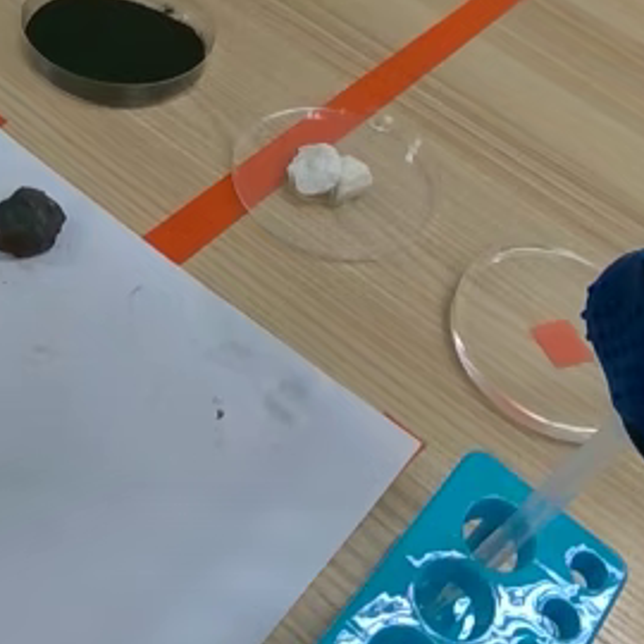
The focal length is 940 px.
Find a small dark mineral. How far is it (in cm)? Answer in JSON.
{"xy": [27, 225], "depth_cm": 33.6}
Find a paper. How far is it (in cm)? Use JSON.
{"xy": [67, 487], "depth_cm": 29.2}
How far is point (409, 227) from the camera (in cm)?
39.5
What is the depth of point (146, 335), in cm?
33.4
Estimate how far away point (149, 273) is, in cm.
35.2
